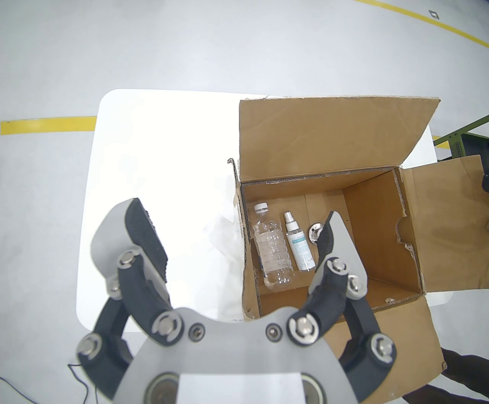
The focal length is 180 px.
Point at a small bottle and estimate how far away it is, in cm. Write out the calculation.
Location: (301, 251)
Opposite edges: (286, 212), (308, 270)
Span in the image = √((308 − 286)² + (270 − 212)²) = 62 px
Physical span ≈ 14.0 cm
Distance = focal length × physical span / span in the image = 180 × 14.0 / 62 = 40.6 cm
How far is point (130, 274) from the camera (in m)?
0.074
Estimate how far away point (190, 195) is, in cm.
44.5
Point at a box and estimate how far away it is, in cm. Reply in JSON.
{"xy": [311, 157], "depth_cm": 28.3}
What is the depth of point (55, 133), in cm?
104.5
